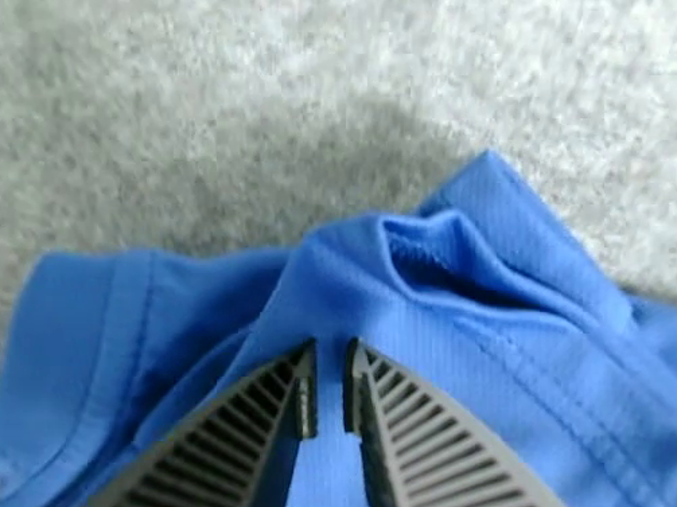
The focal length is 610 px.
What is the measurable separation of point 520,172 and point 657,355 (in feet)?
0.180

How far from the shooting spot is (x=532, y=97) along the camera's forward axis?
0.158 metres

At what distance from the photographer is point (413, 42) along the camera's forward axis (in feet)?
0.524

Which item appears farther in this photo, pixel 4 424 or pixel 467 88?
pixel 467 88

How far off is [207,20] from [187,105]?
2.3 centimetres

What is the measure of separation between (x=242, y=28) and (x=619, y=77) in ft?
0.323

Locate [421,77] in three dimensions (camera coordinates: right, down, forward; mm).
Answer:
(22, -46, 159)

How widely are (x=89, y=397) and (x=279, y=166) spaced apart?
0.071m

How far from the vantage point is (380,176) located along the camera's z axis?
156 millimetres

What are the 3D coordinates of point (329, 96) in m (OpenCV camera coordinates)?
(-0.002, -0.041, 0.158)

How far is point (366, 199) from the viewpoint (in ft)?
0.511

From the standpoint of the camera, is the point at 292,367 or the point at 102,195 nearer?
the point at 292,367

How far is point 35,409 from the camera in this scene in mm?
137

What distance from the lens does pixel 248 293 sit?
14.4 centimetres

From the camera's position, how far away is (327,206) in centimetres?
15.6

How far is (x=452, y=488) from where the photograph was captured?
84 millimetres

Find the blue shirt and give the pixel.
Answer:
(479, 336)

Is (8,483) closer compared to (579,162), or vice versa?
(8,483)
